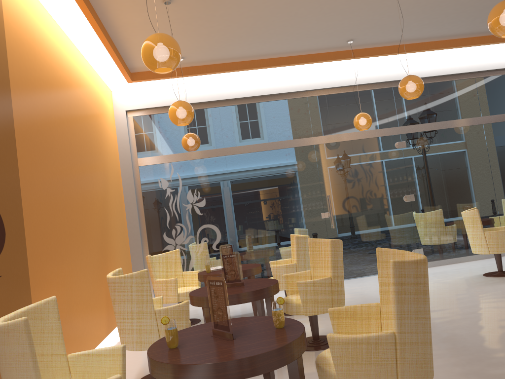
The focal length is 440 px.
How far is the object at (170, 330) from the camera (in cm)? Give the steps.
Edges: (166, 316), (175, 347)
Physical size ≈ 17.7 cm
Size in pixels = √((175 − 166)² + (347 − 316)²) = 32 px
Distance from the camera = focal length × physical size ÷ size in pixels = 440 × 17.7 ÷ 32 = 243.4 cm
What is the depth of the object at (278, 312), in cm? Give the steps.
Edges: (278, 297), (279, 328)
Physical size ≈ 17.8 cm
Size in pixels = √((279 − 278)² + (328 − 297)²) = 31 px
Distance from the camera = focal length × physical size ÷ size in pixels = 440 × 17.8 ÷ 31 = 252.6 cm
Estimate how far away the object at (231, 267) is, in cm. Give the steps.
Edges: (229, 254), (235, 286)
Physical size ≈ 31.9 cm
Size in pixels = √((235 − 229)² + (286 − 254)²) = 33 px
Distance from the camera = focal length × physical size ÷ size in pixels = 440 × 31.9 ÷ 33 = 425.3 cm
